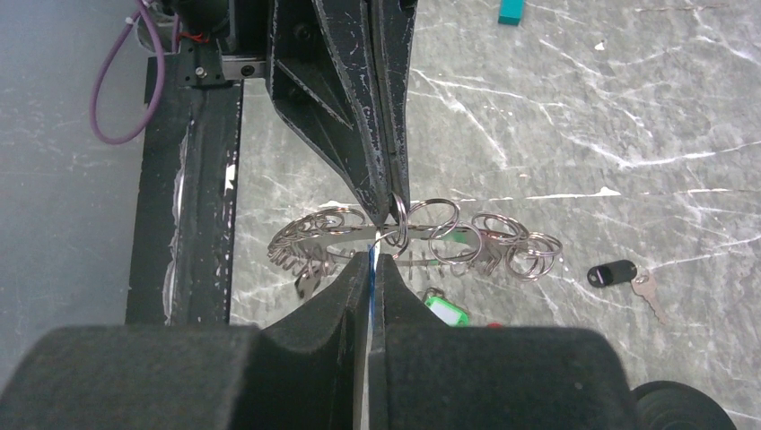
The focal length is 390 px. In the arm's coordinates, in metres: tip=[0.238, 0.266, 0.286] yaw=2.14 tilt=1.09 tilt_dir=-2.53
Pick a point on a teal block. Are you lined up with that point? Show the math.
Teal block: at (511, 18)
Where the gripper would land if lowered vertically: (404, 286)
Gap right in the image ≈ 0.131 m
Gap up in the image ≈ 0.314 m
Image right, in the arm's axes = (cos(yaw), sin(yaw)) = (cos(2.14), sin(2.14)) = (-0.539, 0.842)
Image up, in the arm's axes = (-sin(yaw), cos(yaw)) = (-0.842, -0.539)
Move = gap right × image right + gap up × image up = 0.131 × (-0.539, 0.842) + 0.314 × (-0.842, -0.539) = (-0.335, -0.059) m
Goal = tip + move = (0.238, 0.266) + (-0.335, -0.059) = (-0.097, 0.207) m
Length of the move = √((-0.335)² + (-0.059)²) = 0.340 m
Lined up (within 0.02 m)? 0.340 ≥ 0.02, so no
